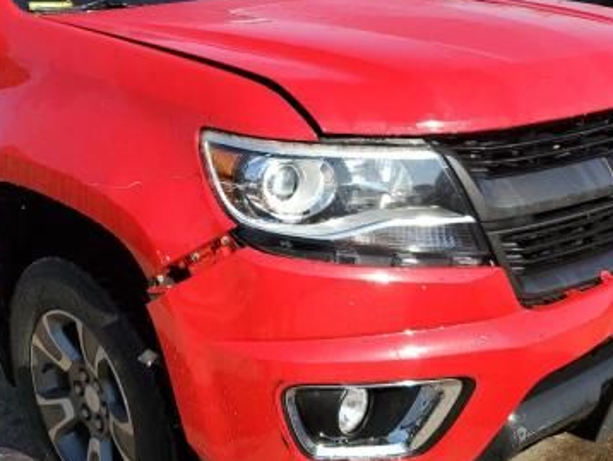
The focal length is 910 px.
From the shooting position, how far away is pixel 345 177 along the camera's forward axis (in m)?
1.80

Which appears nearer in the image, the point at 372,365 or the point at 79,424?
the point at 372,365

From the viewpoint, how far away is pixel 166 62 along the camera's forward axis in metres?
1.99

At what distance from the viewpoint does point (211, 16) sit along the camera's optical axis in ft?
8.07

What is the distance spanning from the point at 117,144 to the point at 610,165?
3.61ft

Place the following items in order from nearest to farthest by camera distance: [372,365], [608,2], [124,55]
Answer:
[372,365] → [124,55] → [608,2]

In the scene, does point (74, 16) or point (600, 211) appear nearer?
point (600, 211)

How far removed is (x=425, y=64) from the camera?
1.91 meters

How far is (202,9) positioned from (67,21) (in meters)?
0.41

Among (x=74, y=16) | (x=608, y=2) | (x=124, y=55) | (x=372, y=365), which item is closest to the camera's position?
(x=372, y=365)

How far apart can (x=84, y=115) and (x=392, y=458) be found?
1030 millimetres

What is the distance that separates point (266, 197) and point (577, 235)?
0.73m

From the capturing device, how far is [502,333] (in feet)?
6.04

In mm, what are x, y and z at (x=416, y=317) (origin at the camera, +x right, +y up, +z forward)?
(212, -168, 1787)

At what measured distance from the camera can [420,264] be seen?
1809 millimetres

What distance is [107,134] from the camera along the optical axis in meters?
2.01

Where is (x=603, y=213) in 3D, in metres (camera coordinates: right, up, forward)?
(0.66, 0.04, 2.10)

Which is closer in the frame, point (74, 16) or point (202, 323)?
point (202, 323)

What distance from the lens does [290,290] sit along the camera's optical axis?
174 cm

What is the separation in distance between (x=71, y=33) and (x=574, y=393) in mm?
1468

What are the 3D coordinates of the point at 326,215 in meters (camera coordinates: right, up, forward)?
(0.04, 0.03, 1.80)

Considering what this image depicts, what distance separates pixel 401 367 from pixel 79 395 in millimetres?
1006

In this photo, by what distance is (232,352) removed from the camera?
178 cm
